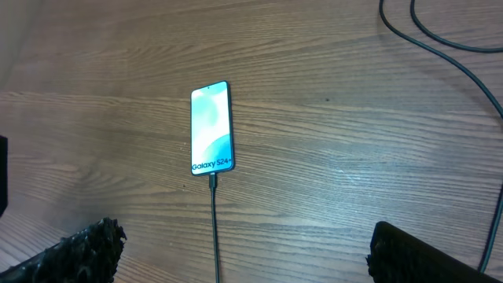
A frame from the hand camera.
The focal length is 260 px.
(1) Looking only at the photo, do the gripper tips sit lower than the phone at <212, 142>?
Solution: yes
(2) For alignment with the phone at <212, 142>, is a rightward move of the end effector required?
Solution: no
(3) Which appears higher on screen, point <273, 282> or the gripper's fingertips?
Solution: the gripper's fingertips
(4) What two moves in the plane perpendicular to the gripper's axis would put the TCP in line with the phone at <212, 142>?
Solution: left by 6.1 cm / down by 10.4 cm
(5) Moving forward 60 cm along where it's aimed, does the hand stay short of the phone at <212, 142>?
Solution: no
